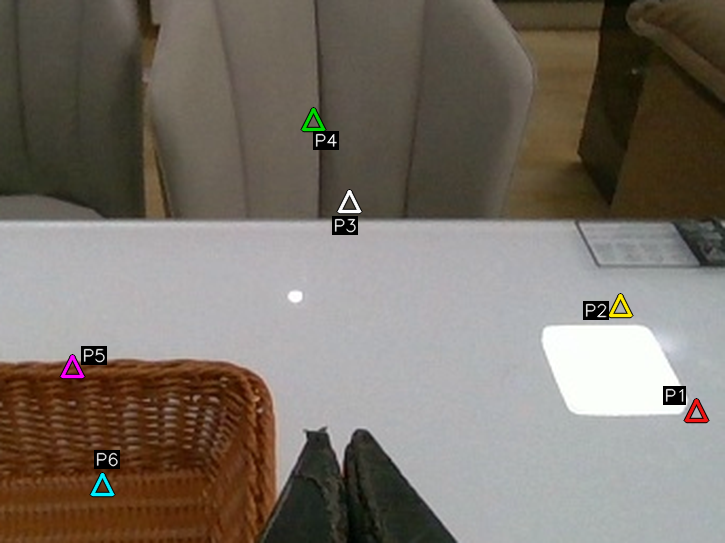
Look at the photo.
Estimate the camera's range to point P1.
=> 63.0 centimeters.
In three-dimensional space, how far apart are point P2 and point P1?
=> 12.5 centimeters.
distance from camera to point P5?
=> 48.4 centimeters.
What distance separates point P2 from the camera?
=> 73.0 centimeters.
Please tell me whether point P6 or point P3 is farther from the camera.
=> Point P3.
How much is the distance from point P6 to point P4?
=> 64.2 centimeters.
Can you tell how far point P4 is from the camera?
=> 103.9 centimeters.
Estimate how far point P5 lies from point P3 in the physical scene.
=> 62.3 centimeters.
